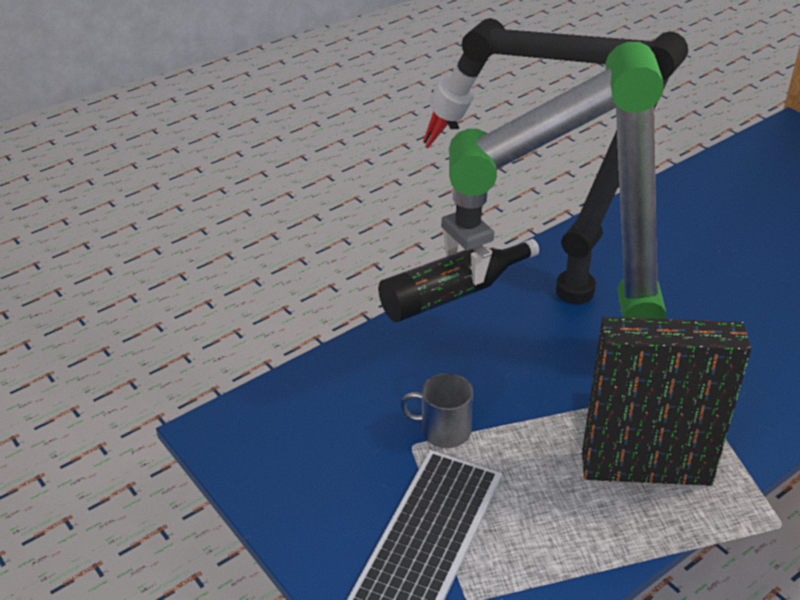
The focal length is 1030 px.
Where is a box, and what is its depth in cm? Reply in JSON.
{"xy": [662, 399], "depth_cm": 157.4}
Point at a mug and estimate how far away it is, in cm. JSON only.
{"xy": [444, 421], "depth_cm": 172.2}
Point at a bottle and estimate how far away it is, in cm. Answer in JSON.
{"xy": [444, 280], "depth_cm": 172.9}
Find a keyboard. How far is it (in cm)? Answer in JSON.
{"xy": [429, 532], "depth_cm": 161.0}
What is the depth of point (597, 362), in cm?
158.9
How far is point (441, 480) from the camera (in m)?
1.690
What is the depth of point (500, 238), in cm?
357.7
